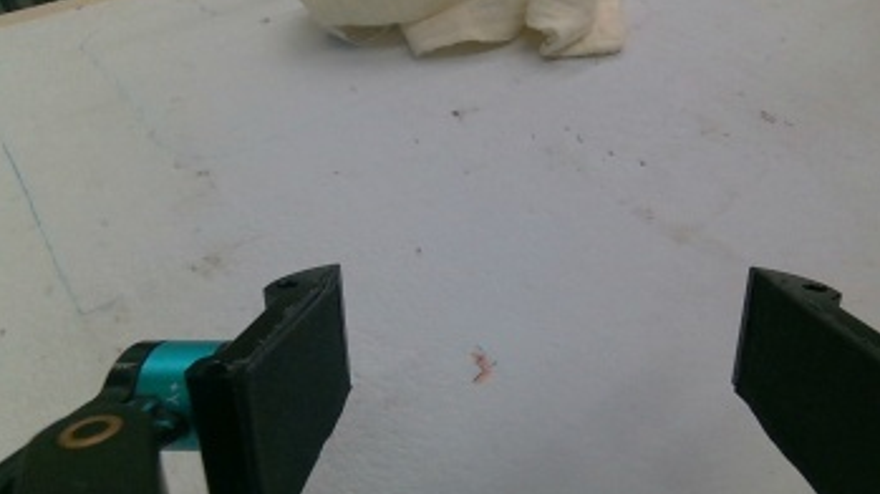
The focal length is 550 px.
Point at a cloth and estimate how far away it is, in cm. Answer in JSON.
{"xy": [455, 6], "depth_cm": 29.0}
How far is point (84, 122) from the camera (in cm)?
25.4
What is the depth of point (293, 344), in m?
0.078
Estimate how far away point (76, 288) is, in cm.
18.5
